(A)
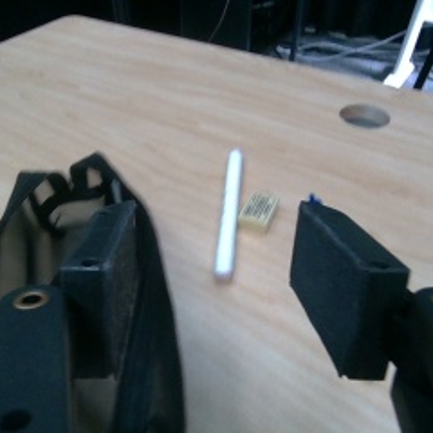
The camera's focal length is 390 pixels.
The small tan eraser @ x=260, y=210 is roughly 2.4 centimetres across.
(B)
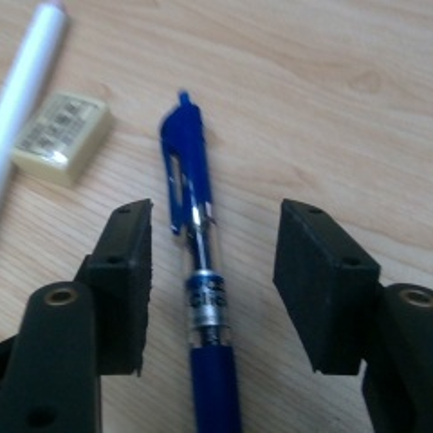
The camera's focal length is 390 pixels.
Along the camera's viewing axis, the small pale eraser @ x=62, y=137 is 13.3 centimetres out.
